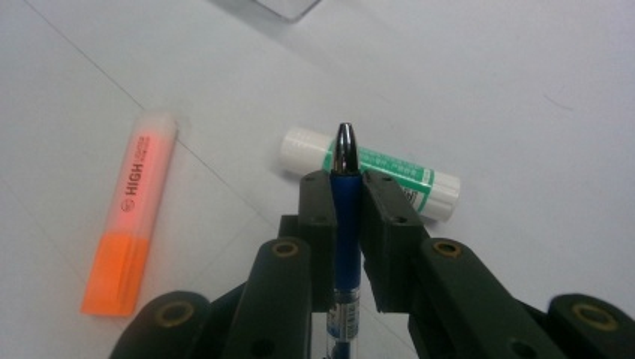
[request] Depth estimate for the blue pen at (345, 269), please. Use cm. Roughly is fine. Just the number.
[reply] 10
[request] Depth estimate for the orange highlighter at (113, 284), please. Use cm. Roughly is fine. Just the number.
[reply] 16
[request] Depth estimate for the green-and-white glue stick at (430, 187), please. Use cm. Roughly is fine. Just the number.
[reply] 16
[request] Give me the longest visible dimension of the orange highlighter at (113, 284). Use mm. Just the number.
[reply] 117
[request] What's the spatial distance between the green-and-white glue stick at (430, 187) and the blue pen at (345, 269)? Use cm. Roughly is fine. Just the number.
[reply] 9
